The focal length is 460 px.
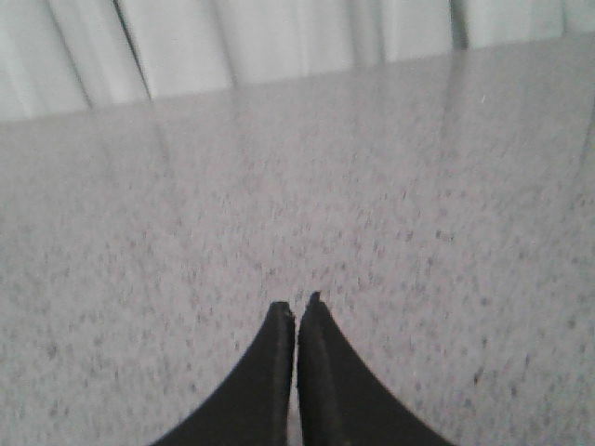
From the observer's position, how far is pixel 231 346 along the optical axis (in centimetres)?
19.2

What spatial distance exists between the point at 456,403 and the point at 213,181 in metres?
0.23

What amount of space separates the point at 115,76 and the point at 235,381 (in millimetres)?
527

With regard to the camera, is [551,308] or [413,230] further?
[413,230]

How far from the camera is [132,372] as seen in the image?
0.614ft

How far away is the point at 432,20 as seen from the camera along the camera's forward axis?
0.58 metres

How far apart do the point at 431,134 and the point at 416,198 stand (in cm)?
10.4

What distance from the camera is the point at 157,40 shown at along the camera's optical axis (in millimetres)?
520

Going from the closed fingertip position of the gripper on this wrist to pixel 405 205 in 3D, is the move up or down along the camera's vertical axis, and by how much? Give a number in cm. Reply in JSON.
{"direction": "up", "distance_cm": 3.2}

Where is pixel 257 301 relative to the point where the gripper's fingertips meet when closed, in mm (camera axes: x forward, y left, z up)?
(97, 18, -12)

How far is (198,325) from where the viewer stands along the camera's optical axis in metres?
0.20

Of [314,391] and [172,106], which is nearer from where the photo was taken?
[314,391]

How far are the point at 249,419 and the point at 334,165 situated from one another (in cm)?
27.6

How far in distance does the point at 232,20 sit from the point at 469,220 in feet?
1.34

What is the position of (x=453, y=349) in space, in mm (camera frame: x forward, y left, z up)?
(177, -59, -56)

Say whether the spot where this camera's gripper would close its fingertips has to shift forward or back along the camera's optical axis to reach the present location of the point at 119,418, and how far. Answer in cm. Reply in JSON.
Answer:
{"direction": "forward", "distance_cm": 5.2}

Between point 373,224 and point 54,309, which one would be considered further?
point 373,224

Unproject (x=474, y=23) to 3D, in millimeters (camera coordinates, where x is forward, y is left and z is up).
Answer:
(591, -225, 231)

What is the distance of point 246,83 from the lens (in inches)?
22.81

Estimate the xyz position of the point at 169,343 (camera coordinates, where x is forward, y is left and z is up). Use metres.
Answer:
(0.198, 0.055, -0.060)

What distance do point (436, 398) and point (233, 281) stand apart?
0.11 m

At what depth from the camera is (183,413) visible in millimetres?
167

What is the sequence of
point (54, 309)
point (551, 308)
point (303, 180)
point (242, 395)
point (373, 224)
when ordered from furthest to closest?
point (303, 180) > point (373, 224) > point (54, 309) > point (551, 308) > point (242, 395)

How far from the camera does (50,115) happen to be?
0.54 m

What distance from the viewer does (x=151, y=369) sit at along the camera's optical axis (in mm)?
187

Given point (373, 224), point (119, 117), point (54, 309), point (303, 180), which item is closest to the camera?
point (54, 309)

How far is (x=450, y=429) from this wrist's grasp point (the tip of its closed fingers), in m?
0.07
